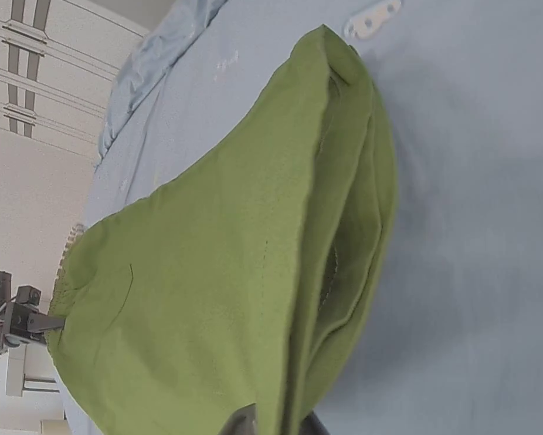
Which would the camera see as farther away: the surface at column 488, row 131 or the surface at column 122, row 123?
surface at column 122, row 123
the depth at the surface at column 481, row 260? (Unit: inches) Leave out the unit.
4.2
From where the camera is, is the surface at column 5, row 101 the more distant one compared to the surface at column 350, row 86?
yep
